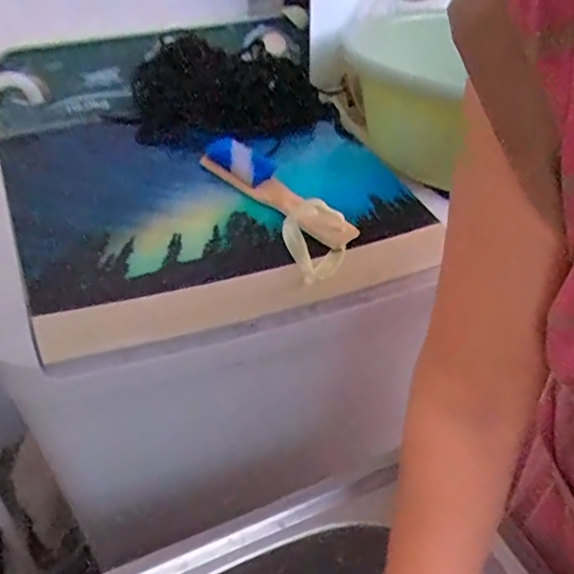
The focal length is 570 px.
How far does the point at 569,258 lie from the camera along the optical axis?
0.909ft

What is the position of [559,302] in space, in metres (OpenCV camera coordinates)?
(0.141, 0.008, 0.293)

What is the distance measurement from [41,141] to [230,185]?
25.8 cm

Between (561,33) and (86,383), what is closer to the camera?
(561,33)

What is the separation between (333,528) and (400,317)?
0.706 feet

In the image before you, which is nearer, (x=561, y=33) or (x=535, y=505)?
(x=561, y=33)

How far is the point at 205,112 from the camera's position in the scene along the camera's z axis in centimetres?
72.8

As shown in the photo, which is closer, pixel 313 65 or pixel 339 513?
pixel 339 513

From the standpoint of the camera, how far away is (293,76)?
80.8cm

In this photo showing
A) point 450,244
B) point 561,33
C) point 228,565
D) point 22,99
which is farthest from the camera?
point 22,99

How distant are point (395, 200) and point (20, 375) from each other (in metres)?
0.42

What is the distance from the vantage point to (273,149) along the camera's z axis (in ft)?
2.27

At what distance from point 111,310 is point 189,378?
96 mm

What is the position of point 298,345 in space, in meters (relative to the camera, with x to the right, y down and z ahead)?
(0.011, 0.058, 0.563)

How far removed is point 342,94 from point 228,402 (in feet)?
1.55

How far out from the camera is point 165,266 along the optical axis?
0.56 meters

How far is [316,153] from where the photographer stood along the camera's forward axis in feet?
2.32

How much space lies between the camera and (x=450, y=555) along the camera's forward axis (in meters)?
0.37

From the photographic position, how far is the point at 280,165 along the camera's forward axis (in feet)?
2.15

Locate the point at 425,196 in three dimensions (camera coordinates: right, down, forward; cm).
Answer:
(15.6, -10.2, 64.0)

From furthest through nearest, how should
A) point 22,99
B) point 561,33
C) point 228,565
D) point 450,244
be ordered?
1. point 22,99
2. point 228,565
3. point 450,244
4. point 561,33

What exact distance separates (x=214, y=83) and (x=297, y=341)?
1.281ft

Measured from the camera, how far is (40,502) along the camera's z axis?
840 mm
